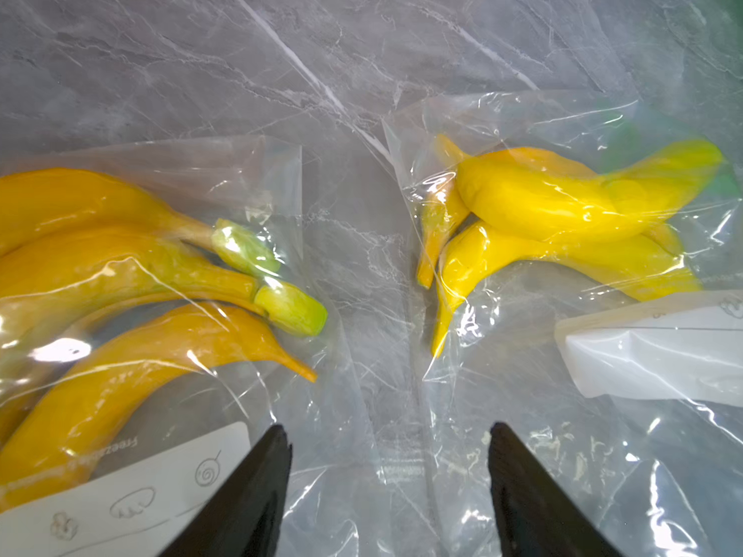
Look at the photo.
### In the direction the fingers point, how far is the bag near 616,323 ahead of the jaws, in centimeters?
around 6.9 cm

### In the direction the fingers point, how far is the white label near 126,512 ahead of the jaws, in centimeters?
around 0.7 cm

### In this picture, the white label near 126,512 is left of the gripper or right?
left

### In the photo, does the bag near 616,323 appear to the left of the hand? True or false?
false

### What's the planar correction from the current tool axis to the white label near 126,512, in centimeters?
left: 9.7 cm / down: 4.8 cm

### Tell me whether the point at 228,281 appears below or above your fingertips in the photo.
above

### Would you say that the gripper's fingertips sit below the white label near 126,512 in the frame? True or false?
false

